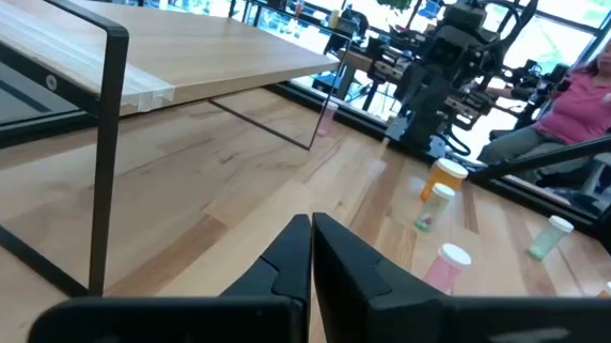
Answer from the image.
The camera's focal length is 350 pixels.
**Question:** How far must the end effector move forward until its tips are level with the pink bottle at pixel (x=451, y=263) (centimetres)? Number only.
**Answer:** 16.2

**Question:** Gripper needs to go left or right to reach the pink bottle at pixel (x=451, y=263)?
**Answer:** right

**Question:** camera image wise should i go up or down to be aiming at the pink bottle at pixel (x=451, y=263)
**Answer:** down

